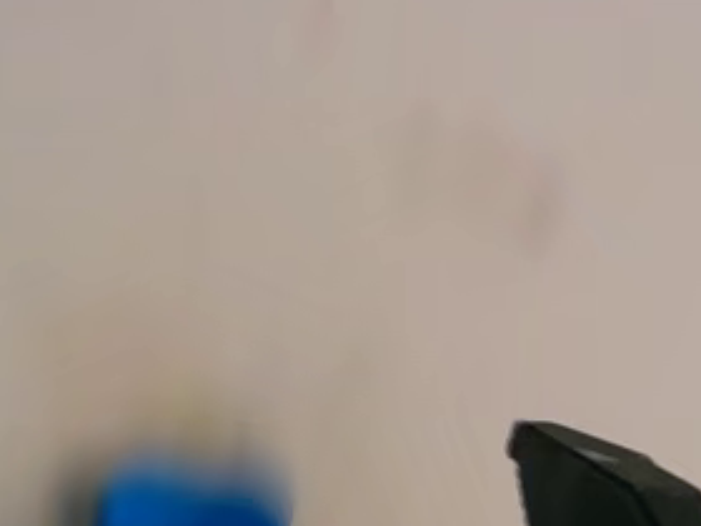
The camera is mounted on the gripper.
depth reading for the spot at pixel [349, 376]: 7.1 inches
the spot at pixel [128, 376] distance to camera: 6.6 inches
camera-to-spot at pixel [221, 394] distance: 6.8 inches
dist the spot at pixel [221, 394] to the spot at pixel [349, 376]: 0.9 inches
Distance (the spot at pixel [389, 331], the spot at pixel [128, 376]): 1.9 inches
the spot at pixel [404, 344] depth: 7.2 inches
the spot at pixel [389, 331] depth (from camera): 7.2 inches
